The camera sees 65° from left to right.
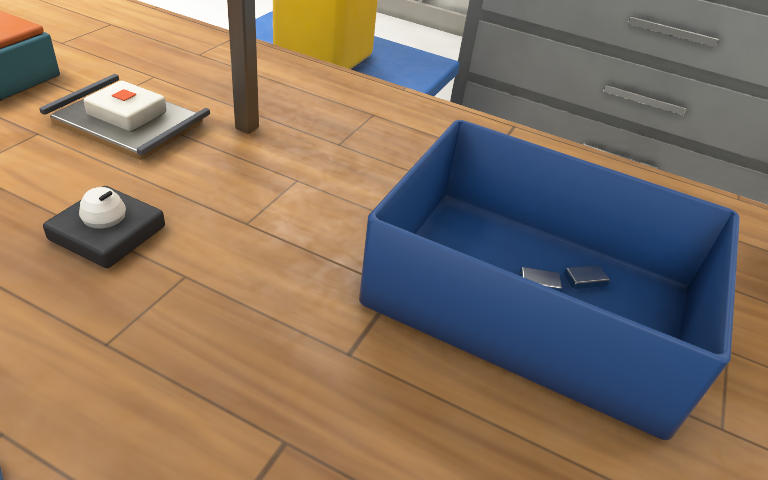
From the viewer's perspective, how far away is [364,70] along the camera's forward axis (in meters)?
2.194

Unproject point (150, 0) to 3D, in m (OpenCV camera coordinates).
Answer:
(-1.375, -1.410, 3.575)

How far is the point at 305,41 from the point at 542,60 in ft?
3.077

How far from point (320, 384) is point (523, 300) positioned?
0.221m

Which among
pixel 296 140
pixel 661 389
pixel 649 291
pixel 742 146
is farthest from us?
pixel 742 146

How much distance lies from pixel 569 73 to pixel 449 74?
47.9cm

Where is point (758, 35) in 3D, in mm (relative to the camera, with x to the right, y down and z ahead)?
(1234, -674, 2000)

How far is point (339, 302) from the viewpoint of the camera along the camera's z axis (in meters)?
0.709

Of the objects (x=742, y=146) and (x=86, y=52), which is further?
(x=742, y=146)

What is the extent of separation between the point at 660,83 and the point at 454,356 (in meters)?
1.943

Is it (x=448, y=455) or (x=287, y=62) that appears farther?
(x=287, y=62)

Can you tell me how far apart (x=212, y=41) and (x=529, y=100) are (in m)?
1.590

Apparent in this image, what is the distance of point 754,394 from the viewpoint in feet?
2.193

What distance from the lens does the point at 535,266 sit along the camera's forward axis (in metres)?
0.785

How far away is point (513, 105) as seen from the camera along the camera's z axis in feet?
8.292

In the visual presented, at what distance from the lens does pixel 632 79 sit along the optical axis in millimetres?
2256

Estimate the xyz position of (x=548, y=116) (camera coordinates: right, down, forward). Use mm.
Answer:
(673, -505, 2484)

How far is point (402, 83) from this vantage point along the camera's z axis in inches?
84.50

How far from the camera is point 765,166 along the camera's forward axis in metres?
2.219

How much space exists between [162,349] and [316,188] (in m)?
0.335

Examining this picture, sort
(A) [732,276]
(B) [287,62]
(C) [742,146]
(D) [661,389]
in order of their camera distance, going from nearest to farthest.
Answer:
1. (D) [661,389]
2. (A) [732,276]
3. (B) [287,62]
4. (C) [742,146]

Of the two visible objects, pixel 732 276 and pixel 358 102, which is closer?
pixel 732 276

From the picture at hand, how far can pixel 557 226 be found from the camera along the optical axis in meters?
0.823
